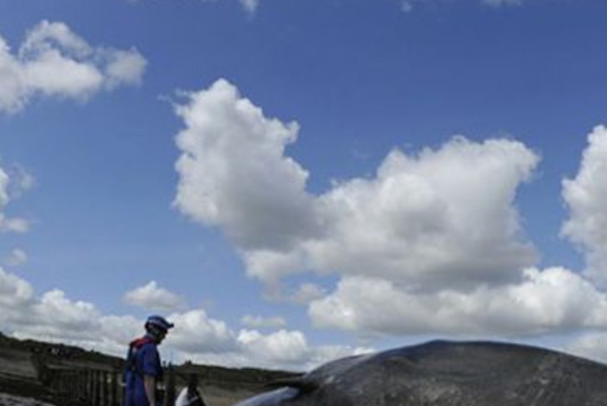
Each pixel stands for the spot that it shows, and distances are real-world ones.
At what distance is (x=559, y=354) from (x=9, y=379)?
2920cm

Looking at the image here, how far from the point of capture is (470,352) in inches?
439

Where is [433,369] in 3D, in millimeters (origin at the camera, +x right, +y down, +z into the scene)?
(1817, 2312, 11067)

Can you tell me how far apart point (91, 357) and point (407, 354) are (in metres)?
47.0

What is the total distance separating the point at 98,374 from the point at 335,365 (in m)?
15.5

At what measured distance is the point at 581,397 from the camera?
9703mm

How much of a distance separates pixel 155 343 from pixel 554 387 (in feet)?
16.5

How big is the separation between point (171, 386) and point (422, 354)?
6798 mm

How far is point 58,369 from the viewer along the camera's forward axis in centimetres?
3346

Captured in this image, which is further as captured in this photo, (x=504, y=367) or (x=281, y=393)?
(x=281, y=393)

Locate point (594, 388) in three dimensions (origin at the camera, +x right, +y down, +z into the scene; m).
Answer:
(3.61, 2.31, 9.77)

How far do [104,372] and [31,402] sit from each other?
3.04m

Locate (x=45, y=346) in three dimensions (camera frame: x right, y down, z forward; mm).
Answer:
(-18447, 10264, 58160)

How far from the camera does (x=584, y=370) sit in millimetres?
10150

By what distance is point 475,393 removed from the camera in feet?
34.0

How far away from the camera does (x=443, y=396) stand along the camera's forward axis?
1058 cm

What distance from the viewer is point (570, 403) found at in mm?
9689

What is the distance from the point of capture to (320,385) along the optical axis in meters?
12.1

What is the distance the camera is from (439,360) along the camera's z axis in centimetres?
1124
